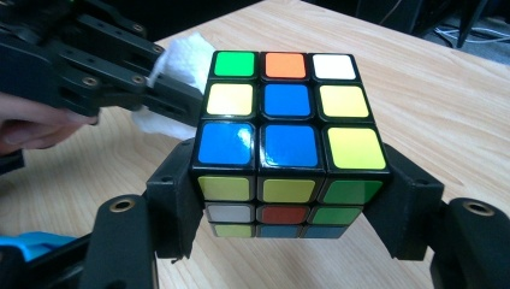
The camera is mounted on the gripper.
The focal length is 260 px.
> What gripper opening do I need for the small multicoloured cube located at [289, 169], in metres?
0.048
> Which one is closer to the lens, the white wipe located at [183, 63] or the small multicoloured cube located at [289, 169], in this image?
small multicoloured cube
